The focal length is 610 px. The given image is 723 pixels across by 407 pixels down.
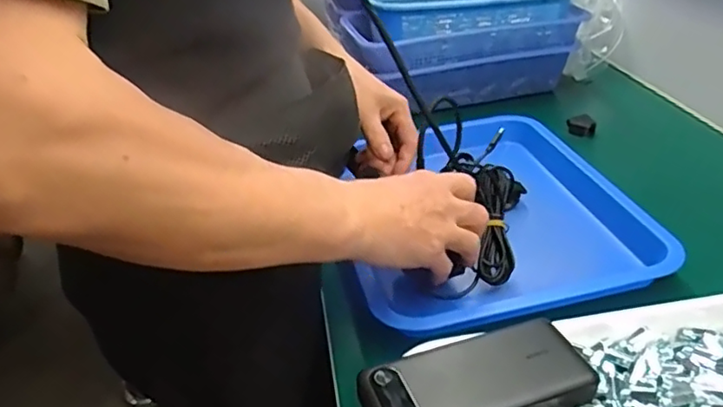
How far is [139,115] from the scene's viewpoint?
301 mm

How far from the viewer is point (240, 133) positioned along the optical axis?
1.593 feet

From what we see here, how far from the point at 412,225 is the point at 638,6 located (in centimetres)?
73.5

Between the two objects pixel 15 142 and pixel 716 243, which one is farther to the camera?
pixel 716 243

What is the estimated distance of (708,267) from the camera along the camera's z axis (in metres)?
0.791

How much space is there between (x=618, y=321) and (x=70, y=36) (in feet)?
1.386

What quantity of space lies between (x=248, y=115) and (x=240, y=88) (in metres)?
0.022

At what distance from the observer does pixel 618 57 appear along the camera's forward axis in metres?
1.006

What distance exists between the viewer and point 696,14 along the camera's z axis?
35.51 inches

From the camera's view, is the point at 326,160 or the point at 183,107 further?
the point at 326,160

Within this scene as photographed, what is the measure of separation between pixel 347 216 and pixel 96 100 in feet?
0.613

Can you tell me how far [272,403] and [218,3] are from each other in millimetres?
369

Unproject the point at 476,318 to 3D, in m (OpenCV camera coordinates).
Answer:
(0.099, 0.099, 0.510)

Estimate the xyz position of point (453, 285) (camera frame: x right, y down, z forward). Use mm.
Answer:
(87, 78, 567)

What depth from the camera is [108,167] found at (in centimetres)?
29.2

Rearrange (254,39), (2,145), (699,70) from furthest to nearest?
1. (699,70)
2. (254,39)
3. (2,145)

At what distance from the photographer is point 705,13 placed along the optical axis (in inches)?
35.13

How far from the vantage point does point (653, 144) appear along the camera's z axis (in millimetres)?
921

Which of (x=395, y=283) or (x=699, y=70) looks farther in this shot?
(x=699, y=70)

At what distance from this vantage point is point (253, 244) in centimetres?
37.4

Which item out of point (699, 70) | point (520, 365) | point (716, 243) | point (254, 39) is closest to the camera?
point (520, 365)

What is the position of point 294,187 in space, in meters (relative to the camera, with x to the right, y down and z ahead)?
(-0.043, -0.010, 0.394)

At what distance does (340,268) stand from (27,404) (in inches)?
53.87
